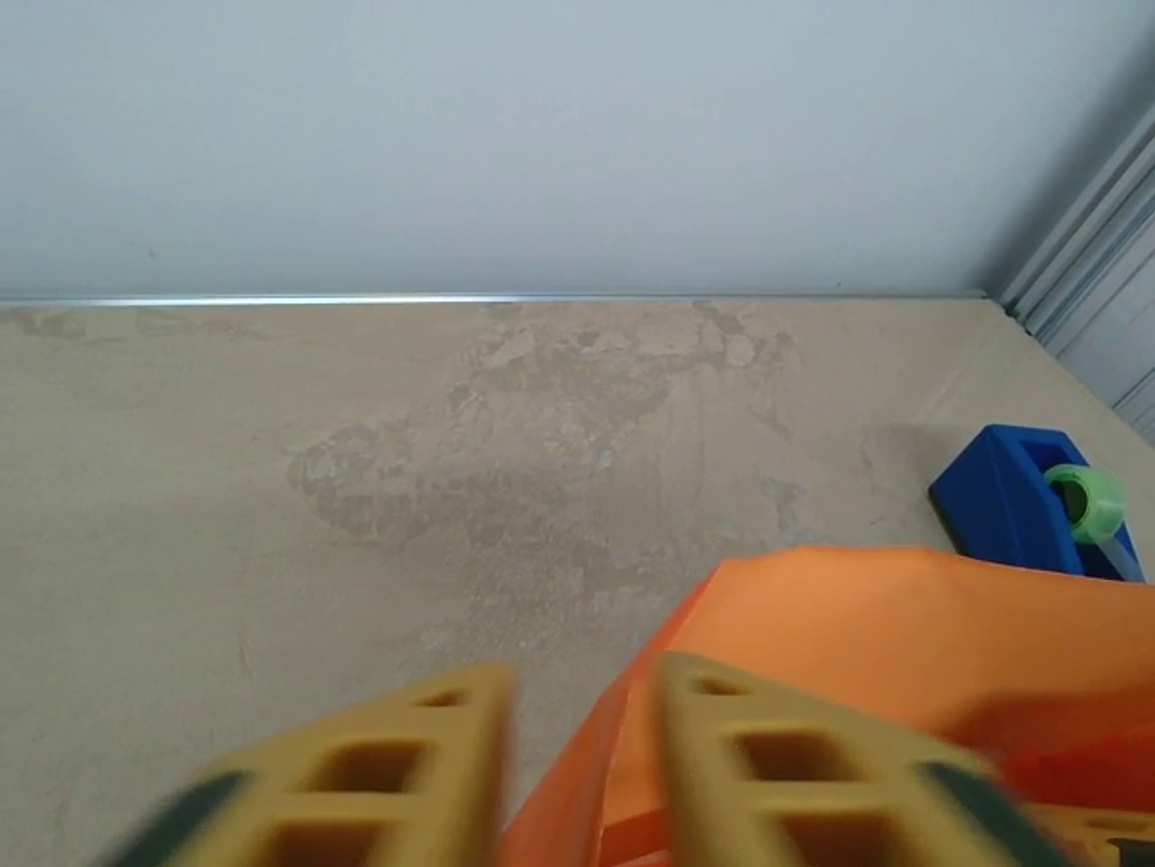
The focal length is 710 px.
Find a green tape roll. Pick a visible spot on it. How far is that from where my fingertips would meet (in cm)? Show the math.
Where the fingertips would meet: pixel (576, 685), depth ~ 9.4 cm
Green tape roll: pixel (1092, 492), depth ~ 38.0 cm
Ahead = object depth - fingertip depth = 38.0 - 9.4 = 28.6 cm
Right of the fingertips ~ 28.5 cm
Down from the fingertips ~ 0.0 cm
Distance = sqrt(ahead**2 + right**2 + down**2) = sqrt(28.6**2 + 28.5**2 + 0.0**2) = 40.4 cm
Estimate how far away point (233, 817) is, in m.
0.058
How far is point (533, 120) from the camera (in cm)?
49.7
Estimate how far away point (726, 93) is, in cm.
52.8
